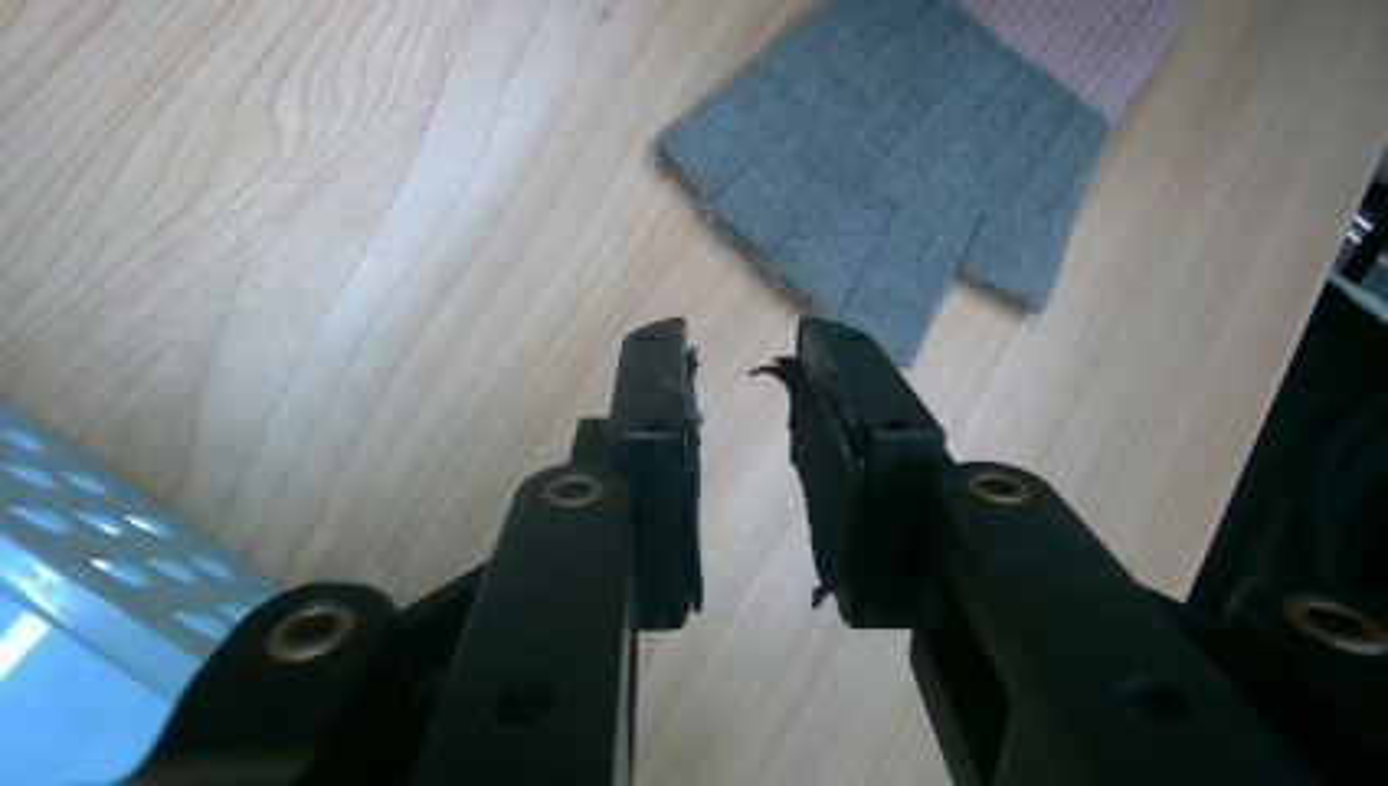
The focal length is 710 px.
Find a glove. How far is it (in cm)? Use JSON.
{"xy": [885, 158], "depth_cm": 20.8}
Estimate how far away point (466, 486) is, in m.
0.17
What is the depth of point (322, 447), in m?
0.17
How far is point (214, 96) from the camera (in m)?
0.18
